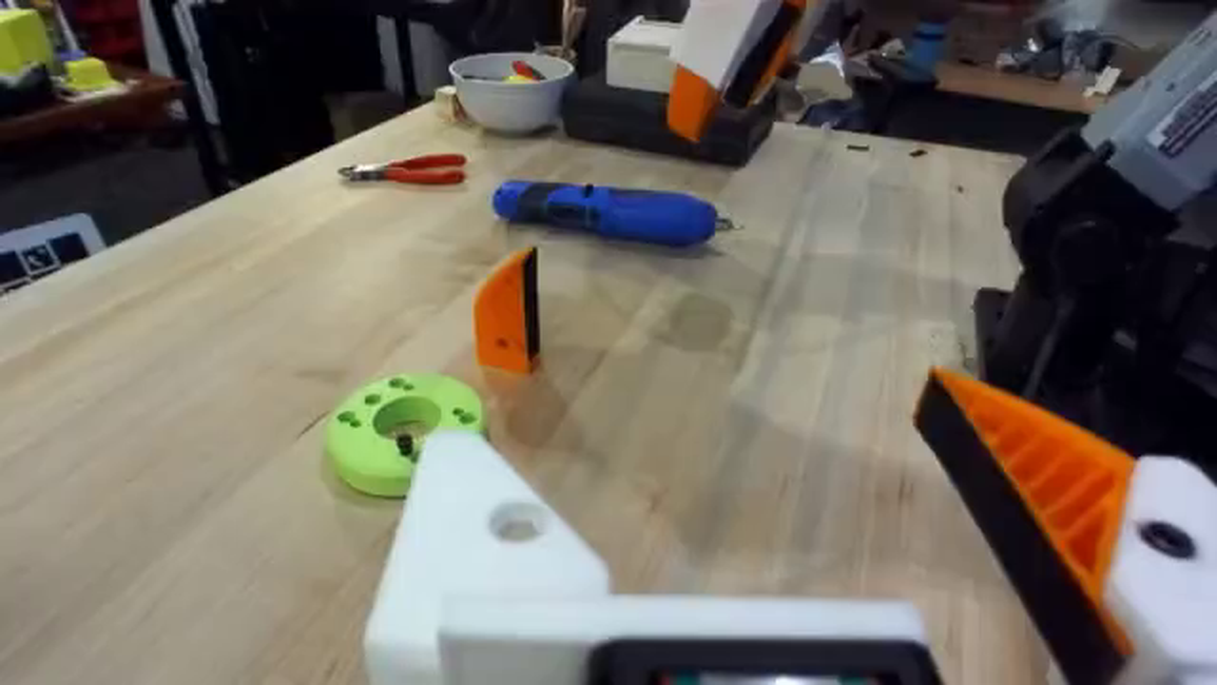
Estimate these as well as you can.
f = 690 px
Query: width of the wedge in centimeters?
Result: Roughly 4.3 centimetres
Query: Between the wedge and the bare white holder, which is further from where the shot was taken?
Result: The wedge
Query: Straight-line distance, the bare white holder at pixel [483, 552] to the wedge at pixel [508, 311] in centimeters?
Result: Roughly 33.5 centimetres
